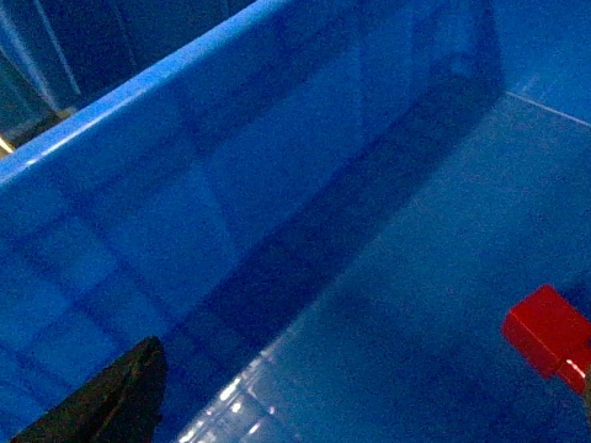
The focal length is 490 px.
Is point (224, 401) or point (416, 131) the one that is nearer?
point (224, 401)

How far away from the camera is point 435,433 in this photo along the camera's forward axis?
272 mm

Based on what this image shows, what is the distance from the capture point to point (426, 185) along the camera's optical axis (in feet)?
1.22

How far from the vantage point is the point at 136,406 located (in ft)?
0.28

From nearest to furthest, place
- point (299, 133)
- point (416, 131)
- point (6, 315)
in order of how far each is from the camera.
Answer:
point (6, 315) < point (299, 133) < point (416, 131)

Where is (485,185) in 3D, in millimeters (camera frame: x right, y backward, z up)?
(144, -365, 27)

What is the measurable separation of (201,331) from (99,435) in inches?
10.15

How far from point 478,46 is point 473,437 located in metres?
0.31

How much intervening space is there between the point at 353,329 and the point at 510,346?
96mm

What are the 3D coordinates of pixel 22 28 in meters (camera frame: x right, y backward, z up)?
(-0.239, -0.446, 0.170)

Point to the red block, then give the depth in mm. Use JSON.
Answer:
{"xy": [549, 329], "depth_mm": 267}

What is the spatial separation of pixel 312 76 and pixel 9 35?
0.31 m

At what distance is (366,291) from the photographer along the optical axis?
33.0 centimetres

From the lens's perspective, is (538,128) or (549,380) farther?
(538,128)

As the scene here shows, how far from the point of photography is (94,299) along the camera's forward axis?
0.843 ft

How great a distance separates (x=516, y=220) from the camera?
344mm

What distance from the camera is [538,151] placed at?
376 mm

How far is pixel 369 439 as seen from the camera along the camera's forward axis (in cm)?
27.5
